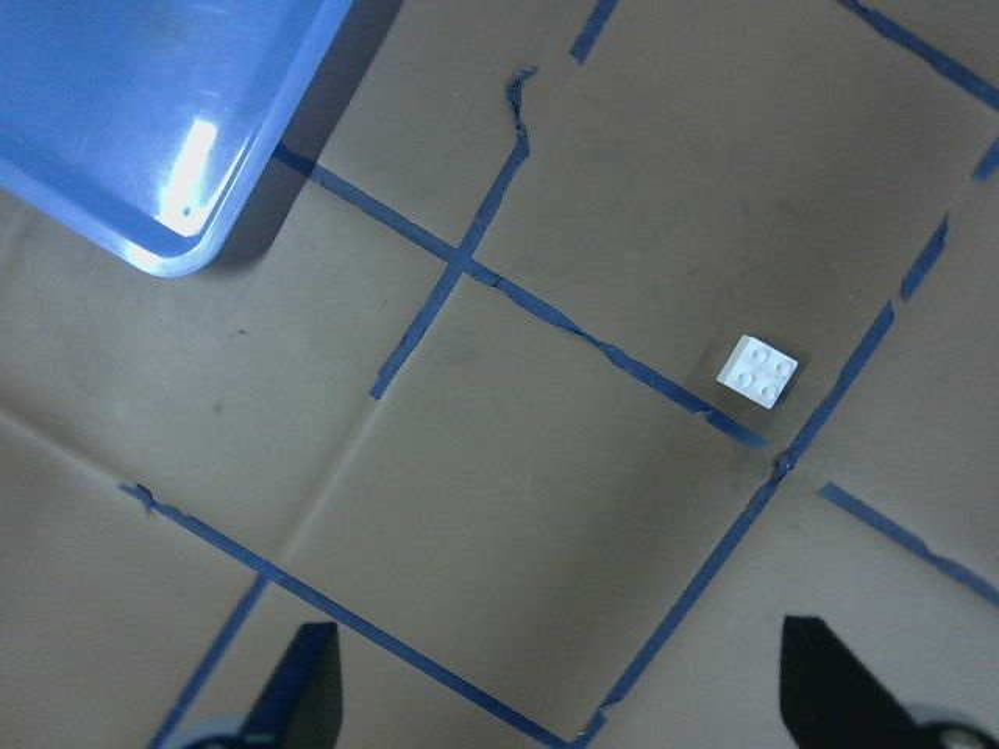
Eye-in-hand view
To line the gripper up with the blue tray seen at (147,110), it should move 9.0 inches left and 7.6 inches up.
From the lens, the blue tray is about 17.1 inches away.
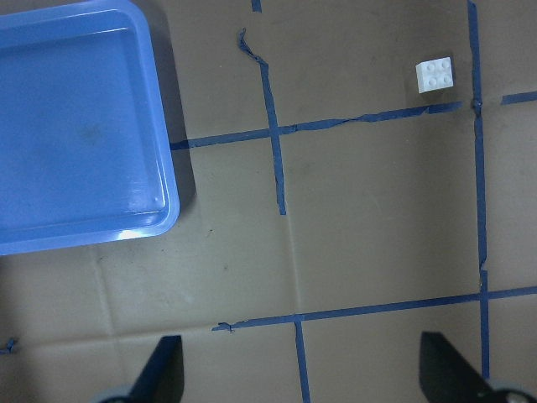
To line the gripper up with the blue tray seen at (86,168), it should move 9.3 inches left and 2.7 inches up.
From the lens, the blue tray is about 18.7 inches away.
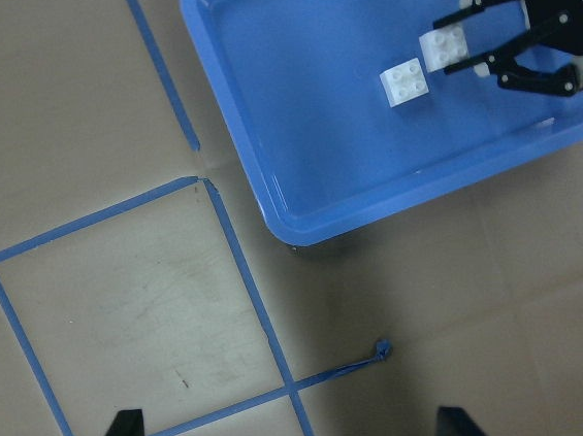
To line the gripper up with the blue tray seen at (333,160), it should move 2.6 inches right and 4.1 inches up.
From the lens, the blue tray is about 18.6 inches away.
